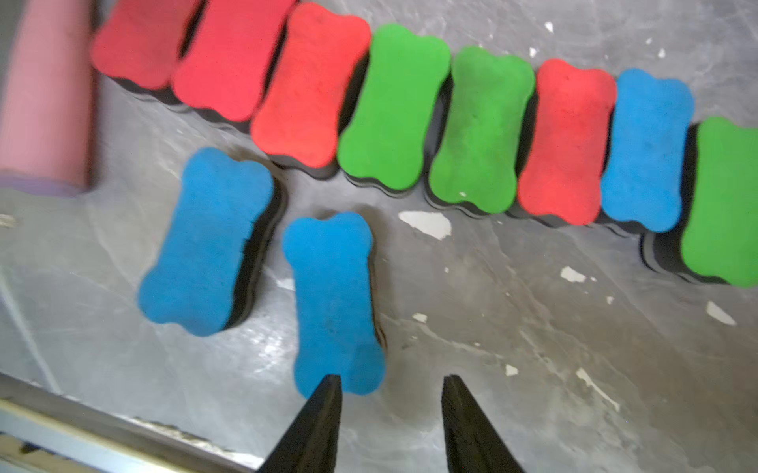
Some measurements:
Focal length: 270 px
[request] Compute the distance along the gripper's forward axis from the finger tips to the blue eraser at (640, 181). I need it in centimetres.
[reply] Approx. 5.8 centimetres.
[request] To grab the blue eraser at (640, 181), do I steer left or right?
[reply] Right.
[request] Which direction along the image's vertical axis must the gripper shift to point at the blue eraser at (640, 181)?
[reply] Up.
